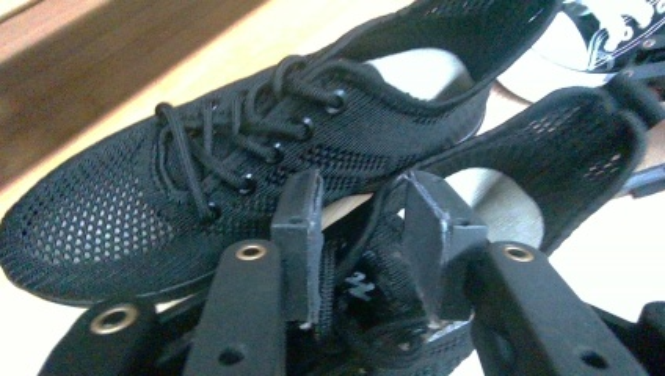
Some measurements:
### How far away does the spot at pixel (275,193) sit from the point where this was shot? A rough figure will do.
It's roughly 6 inches from the lens.

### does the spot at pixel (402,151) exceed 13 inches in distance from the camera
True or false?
False

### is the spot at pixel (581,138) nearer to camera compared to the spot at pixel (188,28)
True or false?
True

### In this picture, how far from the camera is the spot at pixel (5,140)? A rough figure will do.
Roughly 9 inches.

